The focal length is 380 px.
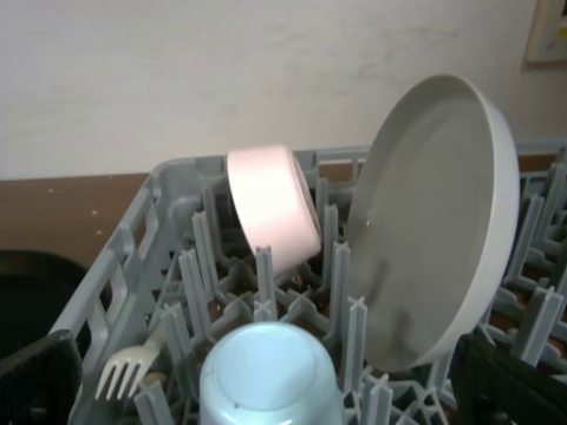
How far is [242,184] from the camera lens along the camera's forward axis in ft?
0.946

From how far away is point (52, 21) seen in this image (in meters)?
0.519

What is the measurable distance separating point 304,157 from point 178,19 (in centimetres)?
29.4

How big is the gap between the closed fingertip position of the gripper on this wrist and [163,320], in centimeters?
13.7

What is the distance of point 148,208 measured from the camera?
1.119ft

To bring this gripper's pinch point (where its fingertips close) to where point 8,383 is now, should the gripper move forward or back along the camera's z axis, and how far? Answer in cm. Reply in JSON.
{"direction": "back", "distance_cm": 2.8}

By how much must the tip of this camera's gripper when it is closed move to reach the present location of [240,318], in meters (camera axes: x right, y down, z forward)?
(-0.031, 0.055, 0.230)

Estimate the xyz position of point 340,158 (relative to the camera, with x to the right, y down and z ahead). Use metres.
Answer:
(0.059, -0.056, 0.402)

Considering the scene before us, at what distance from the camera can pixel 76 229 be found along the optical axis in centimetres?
48.0

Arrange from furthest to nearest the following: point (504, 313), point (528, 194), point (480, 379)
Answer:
1. point (528, 194)
2. point (504, 313)
3. point (480, 379)

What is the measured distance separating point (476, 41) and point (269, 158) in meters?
0.421

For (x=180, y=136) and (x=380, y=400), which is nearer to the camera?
(x=380, y=400)

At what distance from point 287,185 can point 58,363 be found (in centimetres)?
22.1

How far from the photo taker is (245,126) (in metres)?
0.601

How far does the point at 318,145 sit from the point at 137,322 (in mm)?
421

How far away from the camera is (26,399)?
0.236ft

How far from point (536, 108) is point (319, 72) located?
334mm

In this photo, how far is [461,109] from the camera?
0.228 meters

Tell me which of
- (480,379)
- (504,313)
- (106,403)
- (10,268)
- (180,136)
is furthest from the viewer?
(180,136)

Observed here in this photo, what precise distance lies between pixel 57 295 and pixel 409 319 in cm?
31.8

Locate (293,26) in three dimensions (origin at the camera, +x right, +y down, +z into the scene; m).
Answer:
(0.013, -0.259, 0.533)

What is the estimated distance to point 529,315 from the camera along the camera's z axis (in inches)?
9.19

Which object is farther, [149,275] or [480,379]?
[149,275]

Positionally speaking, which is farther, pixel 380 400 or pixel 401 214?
pixel 401 214

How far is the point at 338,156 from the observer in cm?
39.9

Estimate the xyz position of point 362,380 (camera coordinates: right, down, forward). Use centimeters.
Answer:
(5.0, 10.9, 25.1)

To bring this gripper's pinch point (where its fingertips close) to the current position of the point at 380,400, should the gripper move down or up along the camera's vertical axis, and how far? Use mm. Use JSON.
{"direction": "down", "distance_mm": 53}
